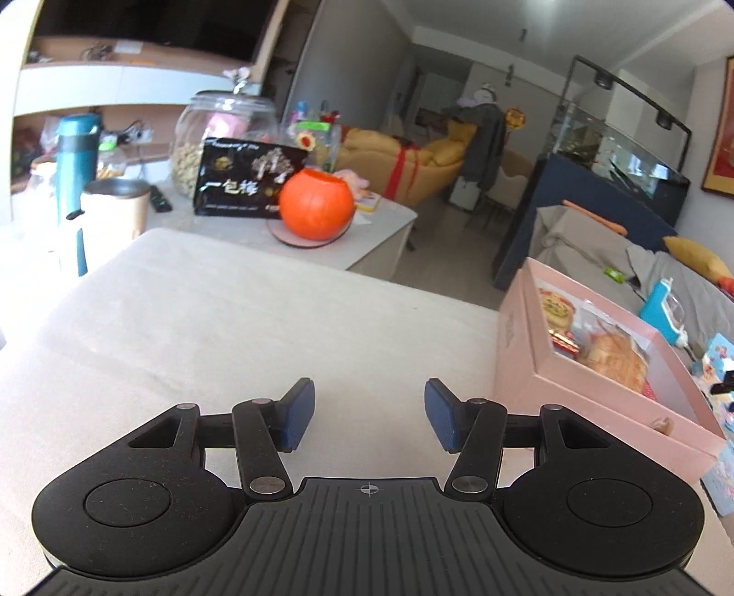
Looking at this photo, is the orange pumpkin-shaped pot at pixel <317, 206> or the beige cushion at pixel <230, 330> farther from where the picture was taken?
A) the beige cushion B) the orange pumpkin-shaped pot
B)
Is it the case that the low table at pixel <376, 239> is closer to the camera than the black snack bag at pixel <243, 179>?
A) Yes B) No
B)
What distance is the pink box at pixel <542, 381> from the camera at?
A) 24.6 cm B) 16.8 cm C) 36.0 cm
B)
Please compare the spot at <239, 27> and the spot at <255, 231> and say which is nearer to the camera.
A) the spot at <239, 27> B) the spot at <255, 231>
B)
